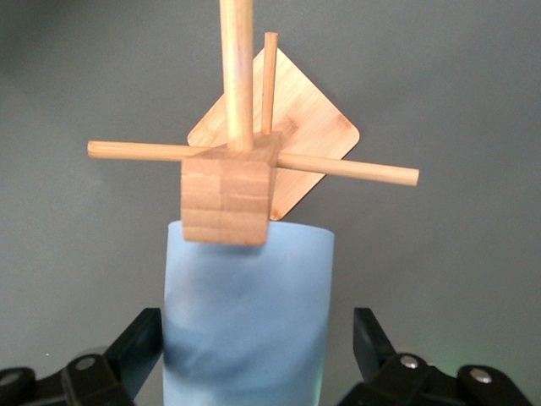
farther item, the cup at x=246, y=321 vs pixel x=448, y=186 = pixel x=448, y=186
pixel x=43, y=301 camera depth = 488 millimeters
distance camera to pixel x=268, y=375 = 125 millimeters
est. distance pixel x=78, y=375 to pixel x=395, y=62 = 430 millimeters
pixel x=454, y=181 observed depth = 430 millimeters
depth at pixel x=395, y=62 = 398 millimeters
